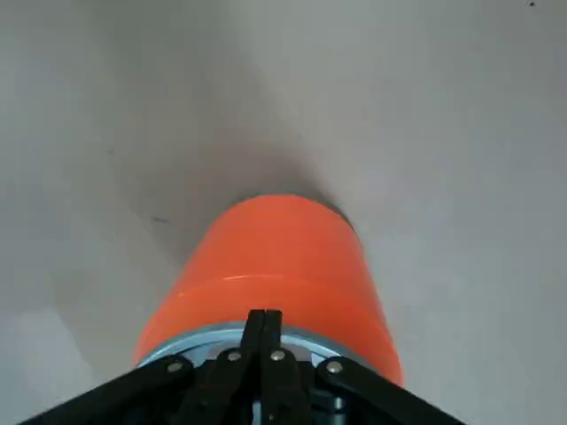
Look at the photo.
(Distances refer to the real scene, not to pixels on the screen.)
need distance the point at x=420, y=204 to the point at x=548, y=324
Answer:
8.4 in
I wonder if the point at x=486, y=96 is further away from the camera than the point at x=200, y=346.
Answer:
Yes
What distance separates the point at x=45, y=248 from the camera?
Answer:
14.9 in
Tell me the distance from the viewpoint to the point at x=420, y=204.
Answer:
13.6 in
